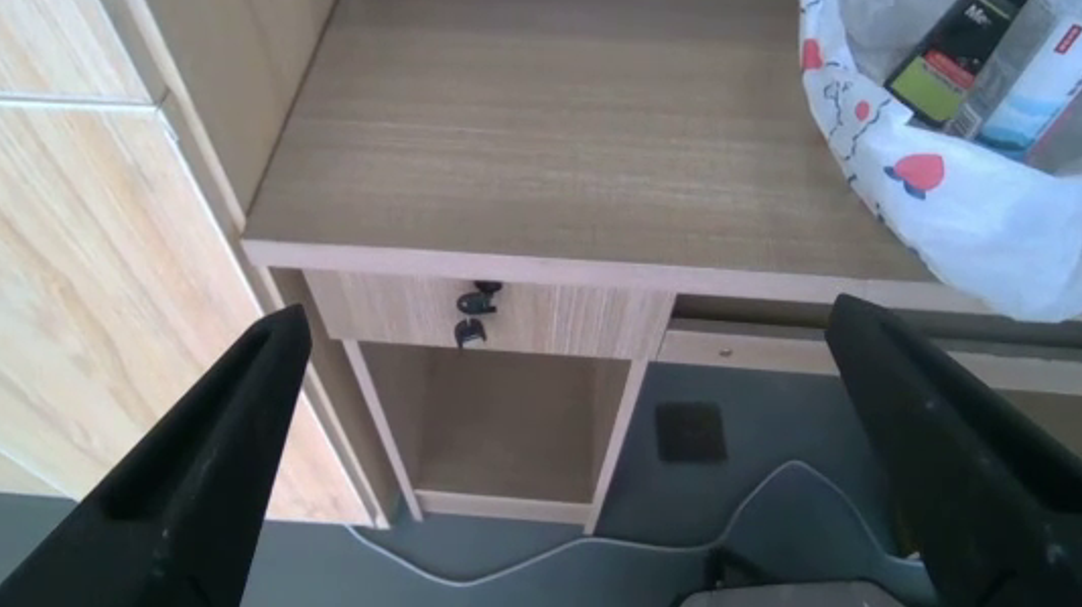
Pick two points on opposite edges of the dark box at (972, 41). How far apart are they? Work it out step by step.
Actual span ≈ 3.9 cm
Opposite edges: (944, 16), (988, 56)
Span in pixels = sqrt((988 - 944)^2 + (56 - 16)^2) = 59 px
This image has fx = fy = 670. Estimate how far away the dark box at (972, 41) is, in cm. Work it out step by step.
Distance = focal length * actual span / span in pixels = 670 * 3.9 / 59 = 44.3 cm
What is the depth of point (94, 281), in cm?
52.4
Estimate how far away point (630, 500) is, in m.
1.10
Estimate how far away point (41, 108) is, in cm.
38.5
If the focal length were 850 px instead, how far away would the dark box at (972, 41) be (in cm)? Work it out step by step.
Distance = focal length * actual span / span in pixels = 850 * 3.9 / 59 = 56.2 cm
